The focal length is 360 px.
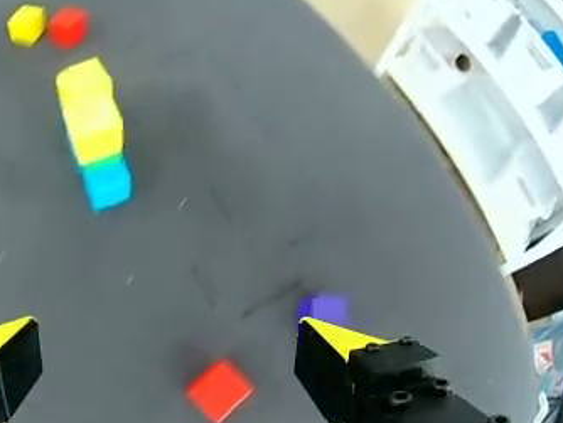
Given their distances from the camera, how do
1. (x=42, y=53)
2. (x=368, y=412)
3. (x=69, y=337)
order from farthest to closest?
(x=42, y=53)
(x=69, y=337)
(x=368, y=412)

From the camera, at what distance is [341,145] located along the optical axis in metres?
0.376

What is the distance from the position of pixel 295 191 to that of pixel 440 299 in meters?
0.194

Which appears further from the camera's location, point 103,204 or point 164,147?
point 164,147

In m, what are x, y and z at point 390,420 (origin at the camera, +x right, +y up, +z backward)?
(0.026, -0.043, -0.063)

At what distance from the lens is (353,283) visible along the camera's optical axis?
12.33 inches

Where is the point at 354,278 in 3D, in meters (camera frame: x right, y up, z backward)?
(0.068, -0.060, -0.316)

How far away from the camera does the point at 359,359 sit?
0.271ft

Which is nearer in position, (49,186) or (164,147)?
(49,186)

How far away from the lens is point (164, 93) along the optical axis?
32.7 cm

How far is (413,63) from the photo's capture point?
4.805ft

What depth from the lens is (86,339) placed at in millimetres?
216

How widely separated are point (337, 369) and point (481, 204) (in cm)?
171.7

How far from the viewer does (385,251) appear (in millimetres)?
341

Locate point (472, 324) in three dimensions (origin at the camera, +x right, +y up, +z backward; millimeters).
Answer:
(226, -124, -350)

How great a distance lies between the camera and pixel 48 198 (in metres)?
0.244

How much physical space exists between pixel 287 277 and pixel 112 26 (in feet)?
1.119

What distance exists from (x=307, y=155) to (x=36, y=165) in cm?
25.5

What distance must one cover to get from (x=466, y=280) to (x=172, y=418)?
33.3 centimetres

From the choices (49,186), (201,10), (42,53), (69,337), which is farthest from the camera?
(201,10)

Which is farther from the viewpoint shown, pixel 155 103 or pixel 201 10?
pixel 201 10

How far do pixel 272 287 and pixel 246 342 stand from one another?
0.163 ft

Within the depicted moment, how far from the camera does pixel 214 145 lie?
321 millimetres
